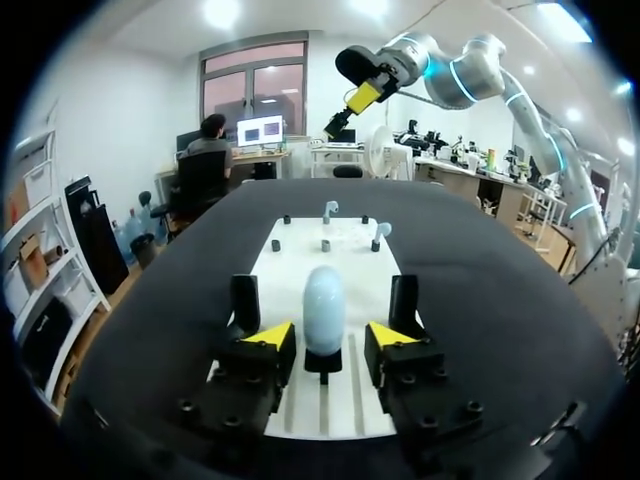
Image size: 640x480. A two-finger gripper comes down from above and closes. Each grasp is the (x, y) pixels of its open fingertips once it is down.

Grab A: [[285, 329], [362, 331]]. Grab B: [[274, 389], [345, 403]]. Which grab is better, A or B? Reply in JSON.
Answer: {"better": "A", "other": "misses"}

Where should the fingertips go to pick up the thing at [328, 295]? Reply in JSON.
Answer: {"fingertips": [[286, 328], [361, 330]]}

